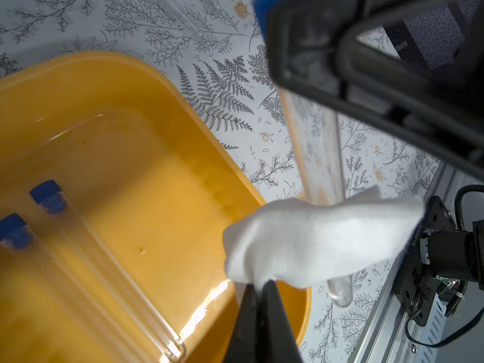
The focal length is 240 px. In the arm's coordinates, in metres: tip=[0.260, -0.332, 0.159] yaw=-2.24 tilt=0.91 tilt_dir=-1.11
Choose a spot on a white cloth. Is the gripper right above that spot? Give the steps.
White cloth: pixel (315, 238)
Spot straight below the gripper: (181, 264)
Offset right in the image ≈ 0.012 m
Offset up in the image ≈ 0.019 m
Image right, in the arm's axes = (cos(yaw), sin(yaw)) = (cos(-2.24), sin(-2.24)) = (-0.620, -0.784)
Image up, in the arm's axes = (-sin(yaw), cos(yaw)) = (0.784, -0.620)
Move = offset right × image right + offset up × image up = 0.012 × (-0.620, -0.784) + 0.019 × (0.784, -0.620) = (0.007, -0.021) m
Goal = tip + move = (0.260, -0.332) + (0.007, -0.021) = (0.267, -0.353) m
Length of the move = √(0.007² + (-0.021)²) = 0.022 m
Lined up (within 0.02 m)? 0.022 ≥ 0.02, so no
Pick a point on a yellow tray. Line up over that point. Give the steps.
Yellow tray: pixel (24, 91)
Spot straight below the gripper: (181, 264)
Offset right in the image ≈ -0.111 m
Offset up in the image ≈ 0.094 m
Image right, in the arm's axes = (cos(yaw), sin(yaw)) = (cos(-2.24), sin(-2.24)) = (-0.620, -0.784)
Image up, in the arm's axes = (-sin(yaw), cos(yaw)) = (0.784, -0.620)
Move = offset right × image right + offset up × image up = -0.111 × (-0.620, -0.784) + 0.094 × (0.784, -0.620) = (0.143, 0.029) m
Goal = tip + move = (0.260, -0.332) + (0.143, 0.029) = (0.403, -0.303) m
Length of the move = √(0.143² + 0.029²) = 0.146 m
Already lined up (within 0.02 m)? 0.146 ≥ 0.02, so no
